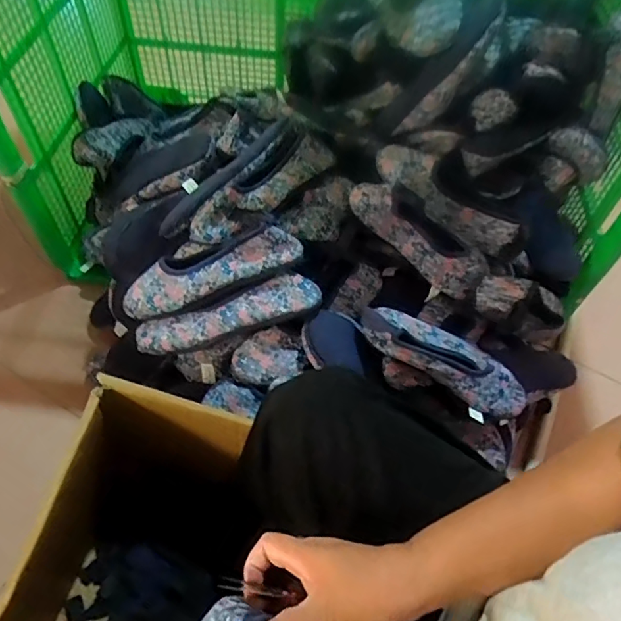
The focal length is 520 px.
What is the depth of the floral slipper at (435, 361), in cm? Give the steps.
Edges: (363, 309), (525, 407)
Actual span parallel to the image plane ≈ 26.6 cm
Span in pixels = √((525 - 363)² + (407 - 309)²) = 189 px
Depth = focal length × actual span / span in pixels = 520 × 26.6 / 189 = 73.2 cm
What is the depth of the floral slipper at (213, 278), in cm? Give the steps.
Edges: (122, 304), (302, 245)
Actual span parallel to the image plane ≈ 25.7 cm
Span in pixels = √((302 - 122)² + (304 - 245)²) = 189 px
Depth = focal length × actual span / span in pixels = 520 × 25.7 / 189 = 70.7 cm
